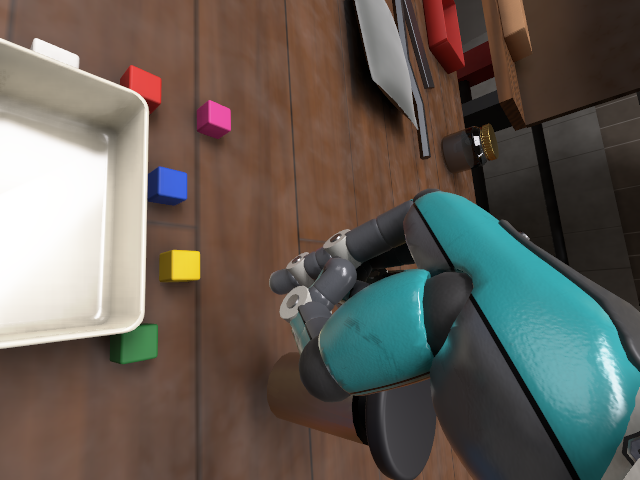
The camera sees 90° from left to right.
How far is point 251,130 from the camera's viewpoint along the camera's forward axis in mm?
327

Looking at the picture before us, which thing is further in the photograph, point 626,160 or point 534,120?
point 626,160

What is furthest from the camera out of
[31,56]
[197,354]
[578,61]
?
[578,61]

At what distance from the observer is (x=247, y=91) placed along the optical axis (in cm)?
33.1

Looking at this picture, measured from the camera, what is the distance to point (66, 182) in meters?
0.20

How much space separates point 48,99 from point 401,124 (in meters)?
0.56

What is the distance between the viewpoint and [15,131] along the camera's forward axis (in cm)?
18.5

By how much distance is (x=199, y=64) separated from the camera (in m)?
0.29

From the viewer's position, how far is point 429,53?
85.0cm

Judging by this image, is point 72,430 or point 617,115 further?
point 617,115

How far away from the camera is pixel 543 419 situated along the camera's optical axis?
0.04m

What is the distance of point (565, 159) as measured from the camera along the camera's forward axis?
133.25 inches

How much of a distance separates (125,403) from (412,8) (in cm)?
92.9

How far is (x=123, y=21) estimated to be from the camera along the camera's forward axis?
9.65 inches

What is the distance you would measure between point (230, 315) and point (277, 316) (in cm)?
5.4

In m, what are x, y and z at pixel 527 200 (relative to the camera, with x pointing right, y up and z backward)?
(2.341, 0.446, -3.582)

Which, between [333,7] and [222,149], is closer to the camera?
[222,149]

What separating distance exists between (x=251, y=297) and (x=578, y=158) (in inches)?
164.96

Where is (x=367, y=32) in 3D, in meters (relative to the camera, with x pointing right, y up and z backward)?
(0.073, 0.318, -0.487)

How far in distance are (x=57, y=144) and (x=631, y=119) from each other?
176.28 inches

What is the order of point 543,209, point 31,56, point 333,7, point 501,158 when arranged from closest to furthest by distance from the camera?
point 31,56 < point 333,7 < point 543,209 < point 501,158

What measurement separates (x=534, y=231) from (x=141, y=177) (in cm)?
415.2

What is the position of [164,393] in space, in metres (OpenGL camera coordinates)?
(-0.111, -0.109, -0.226)
